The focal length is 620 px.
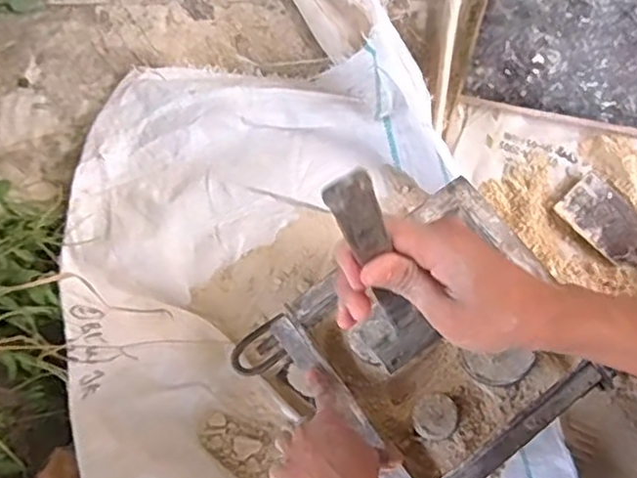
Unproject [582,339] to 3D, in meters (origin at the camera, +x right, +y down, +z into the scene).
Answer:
(0.147, 0.055, 0.322)

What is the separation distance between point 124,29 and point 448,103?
1.515ft

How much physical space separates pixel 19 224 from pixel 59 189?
0.075 metres

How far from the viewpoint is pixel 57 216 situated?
0.842 metres

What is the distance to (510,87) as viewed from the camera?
78.8 cm

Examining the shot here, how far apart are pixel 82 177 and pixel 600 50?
0.673m

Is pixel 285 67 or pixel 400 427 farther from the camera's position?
pixel 285 67

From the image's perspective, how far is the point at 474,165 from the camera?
2.531ft

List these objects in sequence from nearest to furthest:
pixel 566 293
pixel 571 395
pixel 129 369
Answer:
1. pixel 566 293
2. pixel 571 395
3. pixel 129 369

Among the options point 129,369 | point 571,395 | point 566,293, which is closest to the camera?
point 566,293

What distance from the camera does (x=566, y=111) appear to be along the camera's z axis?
2.489 feet

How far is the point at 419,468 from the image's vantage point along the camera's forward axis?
57.1 centimetres

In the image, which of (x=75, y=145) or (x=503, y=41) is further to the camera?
(x=75, y=145)

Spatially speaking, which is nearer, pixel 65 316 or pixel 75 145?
pixel 65 316

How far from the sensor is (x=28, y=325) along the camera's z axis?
2.444ft

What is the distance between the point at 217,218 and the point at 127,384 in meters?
0.220

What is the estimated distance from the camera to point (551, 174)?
748 mm

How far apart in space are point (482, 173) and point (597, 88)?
188mm

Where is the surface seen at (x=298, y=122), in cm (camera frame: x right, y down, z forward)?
(-1.7, -14.3, 81.0)

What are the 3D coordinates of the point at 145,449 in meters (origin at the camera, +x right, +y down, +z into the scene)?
(-0.166, 0.212, 0.662)

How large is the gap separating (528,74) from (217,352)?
20.25 inches

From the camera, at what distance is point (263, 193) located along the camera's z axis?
2.623 ft

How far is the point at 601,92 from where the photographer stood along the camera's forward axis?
0.757m
